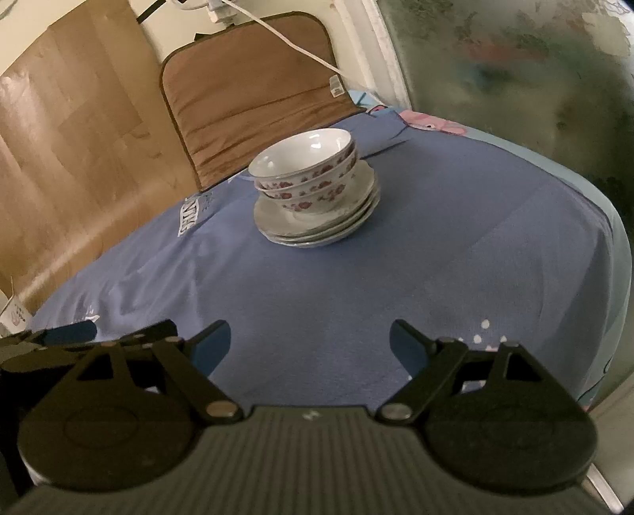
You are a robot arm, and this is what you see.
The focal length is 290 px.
Q1. what is distance of the spot at 514,333 to the camera
(Unit: millimetres) No need to be exact.
A1. 141 millimetres

Q2. Next, the distance between the spot at 309,33 and the spot at 537,151. (Unit: millimetres) No need to be exact.
A2. 508 millimetres

Q3. How long would a straight line from the spot at 144,111 to the spot at 206,403 be? (Unit: millimetres) No need to be exact.
A3. 633 millimetres

Q4. Which is farther away in this picture, the spot at 537,151 or the spot at 144,111?
A4. the spot at 144,111

